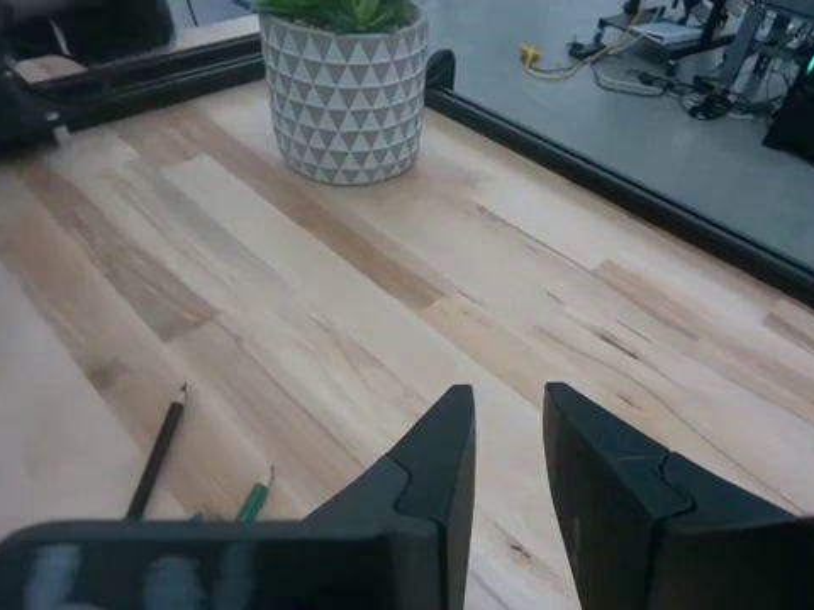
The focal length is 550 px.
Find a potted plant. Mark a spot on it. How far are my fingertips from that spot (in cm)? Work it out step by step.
Where the fingertips would meet: at (509, 400), depth: about 10.9 cm
Potted plant: at (343, 44), depth: about 39.1 cm
Forward = object depth - fingertip depth = 39.1 - 10.9 = 28.2 cm
Right of the fingertips: about -9.1 cm
Down from the fingertips: about -20.6 cm
Straight-line distance = sqrt(forward^2 + right^2 + down^2) = sqrt(28.2^2 + (-9.1)^2 + (-20.6)^2) = 36.1 cm
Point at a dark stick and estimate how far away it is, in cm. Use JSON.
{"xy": [143, 492], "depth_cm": 26.9}
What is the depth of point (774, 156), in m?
2.49
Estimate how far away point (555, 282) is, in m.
0.41
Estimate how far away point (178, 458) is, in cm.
28.7
